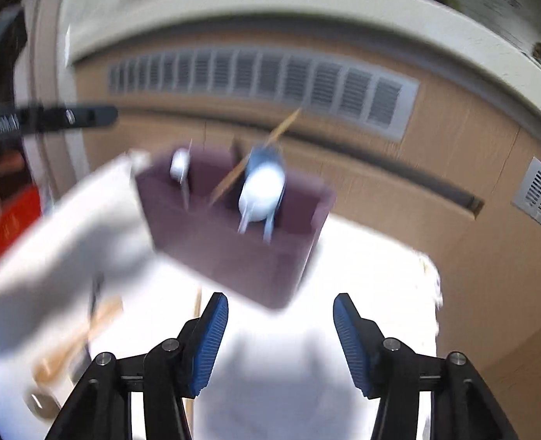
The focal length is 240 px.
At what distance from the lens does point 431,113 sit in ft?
0.704

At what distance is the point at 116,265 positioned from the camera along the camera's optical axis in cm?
24.3

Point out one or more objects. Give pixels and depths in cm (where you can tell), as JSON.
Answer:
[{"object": "dark maroon rectangular utensil holder", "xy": [239, 245], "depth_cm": 18.0}, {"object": "slanted wooden stick", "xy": [278, 132]}, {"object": "white worktop", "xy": [359, 268], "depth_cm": 27.6}]

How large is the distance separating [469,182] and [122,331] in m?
0.437

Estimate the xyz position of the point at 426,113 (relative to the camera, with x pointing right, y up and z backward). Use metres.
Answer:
(0.180, 0.129, -0.217)

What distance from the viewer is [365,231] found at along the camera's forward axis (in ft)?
1.092

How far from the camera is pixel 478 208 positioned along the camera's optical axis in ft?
0.790

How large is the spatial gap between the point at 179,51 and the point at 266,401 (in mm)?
461

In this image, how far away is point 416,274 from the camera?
0.270m

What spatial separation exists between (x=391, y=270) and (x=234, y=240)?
21.2cm

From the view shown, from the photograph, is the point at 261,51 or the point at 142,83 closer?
the point at 261,51

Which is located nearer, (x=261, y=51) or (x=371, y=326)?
(x=371, y=326)

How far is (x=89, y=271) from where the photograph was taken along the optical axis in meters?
0.228

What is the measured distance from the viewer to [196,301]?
0.734 feet

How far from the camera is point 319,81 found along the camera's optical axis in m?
0.254

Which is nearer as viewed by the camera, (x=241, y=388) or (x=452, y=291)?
(x=241, y=388)

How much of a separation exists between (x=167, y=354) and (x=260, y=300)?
15.3cm

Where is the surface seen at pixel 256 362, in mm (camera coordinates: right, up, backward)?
(-13, -123, -182)
